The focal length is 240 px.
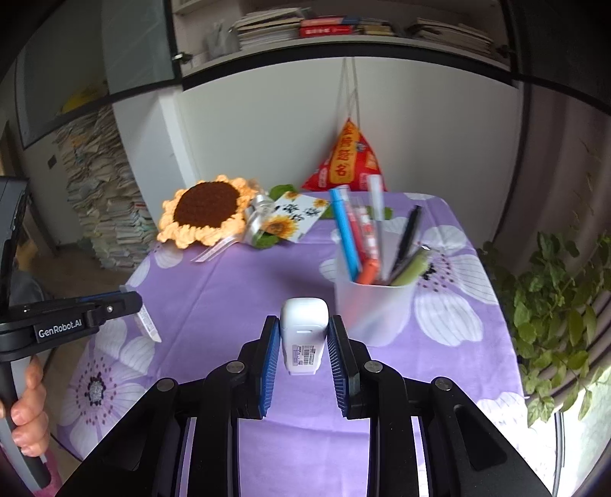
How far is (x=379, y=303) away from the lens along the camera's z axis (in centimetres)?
16.9

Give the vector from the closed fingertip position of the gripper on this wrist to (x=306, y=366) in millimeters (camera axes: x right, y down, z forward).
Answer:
(0, 28, 5)

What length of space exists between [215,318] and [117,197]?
1.044 metres

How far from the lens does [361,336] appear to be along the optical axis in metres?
0.210

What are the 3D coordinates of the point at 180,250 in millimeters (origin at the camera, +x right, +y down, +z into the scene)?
(-225, -20, 389)

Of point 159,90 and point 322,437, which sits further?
point 159,90

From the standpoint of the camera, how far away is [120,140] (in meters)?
0.615

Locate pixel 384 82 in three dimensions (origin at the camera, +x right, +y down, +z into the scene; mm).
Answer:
(204, -451, 443)

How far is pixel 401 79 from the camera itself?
0.426 meters

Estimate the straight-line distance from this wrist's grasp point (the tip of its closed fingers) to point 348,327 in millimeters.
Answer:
94

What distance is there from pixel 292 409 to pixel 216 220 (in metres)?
0.302

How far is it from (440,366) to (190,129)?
2.685 feet

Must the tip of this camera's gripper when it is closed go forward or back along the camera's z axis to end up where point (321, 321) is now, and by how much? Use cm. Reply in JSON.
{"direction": "back", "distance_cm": 1.9}

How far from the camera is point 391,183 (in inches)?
24.97

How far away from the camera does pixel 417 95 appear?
1.456 ft

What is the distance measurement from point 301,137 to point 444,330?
579 millimetres

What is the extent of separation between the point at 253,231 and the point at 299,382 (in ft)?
0.705

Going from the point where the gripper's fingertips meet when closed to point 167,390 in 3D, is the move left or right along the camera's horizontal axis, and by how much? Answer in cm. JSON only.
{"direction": "left", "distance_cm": 4.5}

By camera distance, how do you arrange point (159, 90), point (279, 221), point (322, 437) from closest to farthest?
point (322, 437) → point (279, 221) → point (159, 90)

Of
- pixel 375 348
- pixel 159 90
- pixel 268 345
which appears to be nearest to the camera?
pixel 268 345

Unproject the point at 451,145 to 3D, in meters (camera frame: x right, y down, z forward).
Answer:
(0.422, -0.328, 0.513)

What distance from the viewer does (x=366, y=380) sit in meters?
0.071

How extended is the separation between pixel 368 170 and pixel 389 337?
0.385 metres

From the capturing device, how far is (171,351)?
0.769 ft

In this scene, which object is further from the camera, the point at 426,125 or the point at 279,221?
the point at 426,125

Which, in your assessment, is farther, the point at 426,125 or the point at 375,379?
the point at 426,125

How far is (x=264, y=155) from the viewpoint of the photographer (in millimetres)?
635
